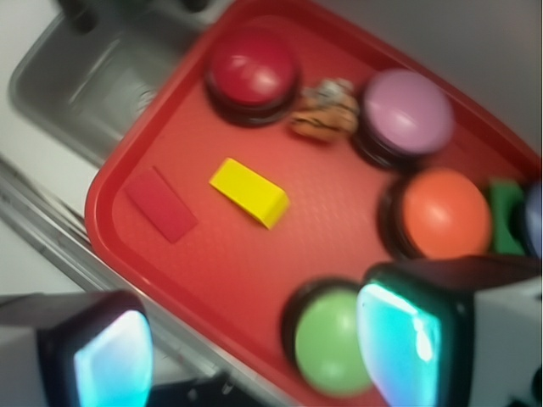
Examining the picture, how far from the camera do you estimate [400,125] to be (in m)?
0.219

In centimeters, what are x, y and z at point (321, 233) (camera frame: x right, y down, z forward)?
(5.4, 2.2, 23.8)

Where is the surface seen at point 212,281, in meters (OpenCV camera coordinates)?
(-0.038, 0.062, 0.233)

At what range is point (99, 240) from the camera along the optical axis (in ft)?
0.733

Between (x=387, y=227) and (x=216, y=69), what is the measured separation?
0.622ft

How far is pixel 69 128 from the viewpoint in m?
0.263

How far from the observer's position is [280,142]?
24.8 centimetres

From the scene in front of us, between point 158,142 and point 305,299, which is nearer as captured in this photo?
point 305,299

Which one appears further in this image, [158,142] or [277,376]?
[158,142]

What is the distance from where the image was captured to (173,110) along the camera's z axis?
248 mm

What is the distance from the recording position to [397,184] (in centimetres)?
22.9

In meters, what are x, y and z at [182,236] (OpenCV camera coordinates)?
(-0.064, 0.025, 0.238)

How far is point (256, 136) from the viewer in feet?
0.817

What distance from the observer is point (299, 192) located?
0.796 feet

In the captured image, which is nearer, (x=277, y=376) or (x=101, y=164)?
(x=277, y=376)

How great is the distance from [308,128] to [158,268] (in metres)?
0.172

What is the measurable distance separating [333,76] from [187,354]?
0.278 m

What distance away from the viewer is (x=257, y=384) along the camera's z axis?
0.216 metres

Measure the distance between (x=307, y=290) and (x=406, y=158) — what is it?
0.135 meters

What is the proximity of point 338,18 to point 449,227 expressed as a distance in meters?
0.212

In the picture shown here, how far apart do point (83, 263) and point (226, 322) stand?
134 mm
